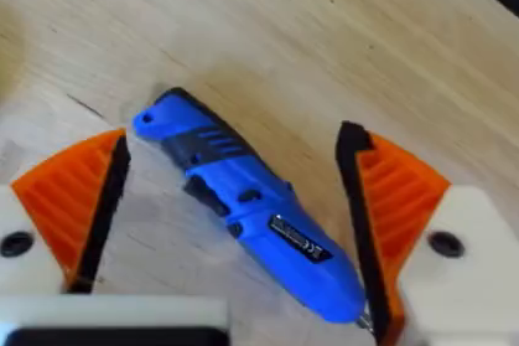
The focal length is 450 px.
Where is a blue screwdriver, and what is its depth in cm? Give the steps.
Position in the image: (247, 216)
Endpoints: (153, 104), (363, 311)
Span in pixels = √((363 − 153)² + (311 − 104)²) = 295 px
True span ≈ 19.8 cm
Depth = focal length × true span ÷ span in pixels = 450 × 19.8 ÷ 295 = 30.2 cm
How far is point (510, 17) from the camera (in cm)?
48.5
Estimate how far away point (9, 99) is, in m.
0.308
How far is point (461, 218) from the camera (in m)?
0.126
